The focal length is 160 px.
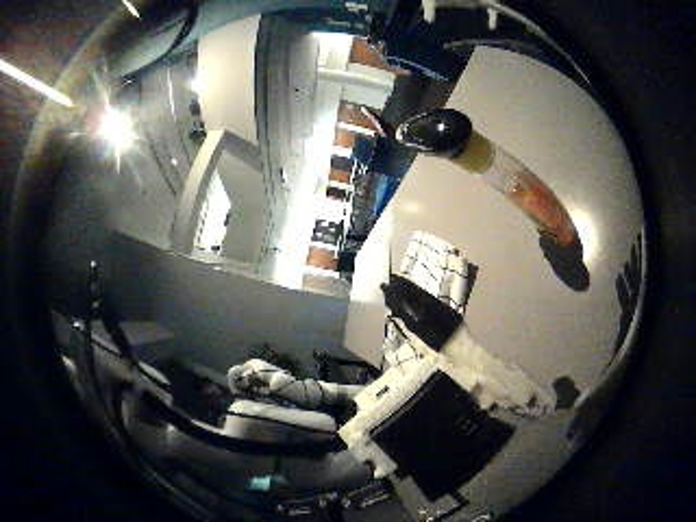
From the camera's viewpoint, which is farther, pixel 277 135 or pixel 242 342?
pixel 277 135

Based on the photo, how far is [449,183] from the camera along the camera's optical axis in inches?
15.42

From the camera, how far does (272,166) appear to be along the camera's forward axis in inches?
136.54

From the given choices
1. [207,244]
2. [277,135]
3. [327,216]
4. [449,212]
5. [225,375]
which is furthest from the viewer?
[327,216]

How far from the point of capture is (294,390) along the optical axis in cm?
47.3

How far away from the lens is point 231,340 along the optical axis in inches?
81.95

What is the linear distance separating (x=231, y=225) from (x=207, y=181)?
139.2 cm

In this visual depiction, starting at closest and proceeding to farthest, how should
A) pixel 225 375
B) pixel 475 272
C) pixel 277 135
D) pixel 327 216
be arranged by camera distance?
pixel 475 272, pixel 225 375, pixel 277 135, pixel 327 216

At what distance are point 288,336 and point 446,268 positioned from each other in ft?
8.086

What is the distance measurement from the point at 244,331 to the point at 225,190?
146.35 inches

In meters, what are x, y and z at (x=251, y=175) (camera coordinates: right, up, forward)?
(-2.233, 1.915, 3.288)

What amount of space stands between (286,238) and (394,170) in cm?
436.4

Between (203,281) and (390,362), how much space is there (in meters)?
2.984

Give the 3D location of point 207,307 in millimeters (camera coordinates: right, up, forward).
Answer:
(-2222, -807, 2082)

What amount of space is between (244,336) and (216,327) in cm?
52.5

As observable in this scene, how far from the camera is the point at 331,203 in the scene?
18.774 ft

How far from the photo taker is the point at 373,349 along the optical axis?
67.8 centimetres

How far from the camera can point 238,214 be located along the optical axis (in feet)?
12.282

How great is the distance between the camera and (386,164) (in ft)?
5.291

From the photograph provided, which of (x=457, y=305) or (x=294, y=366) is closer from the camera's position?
(x=457, y=305)

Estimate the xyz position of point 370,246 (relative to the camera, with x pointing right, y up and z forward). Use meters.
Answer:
(0.168, 0.074, 1.173)

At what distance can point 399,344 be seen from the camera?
0.413 m
